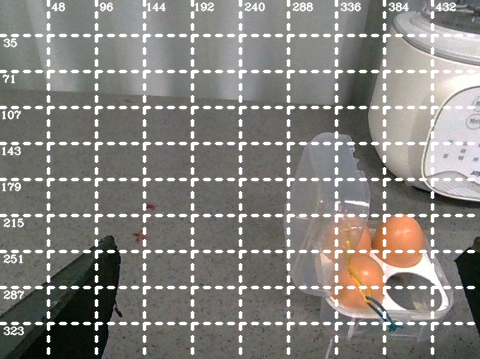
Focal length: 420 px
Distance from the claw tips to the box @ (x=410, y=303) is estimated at 24 cm.
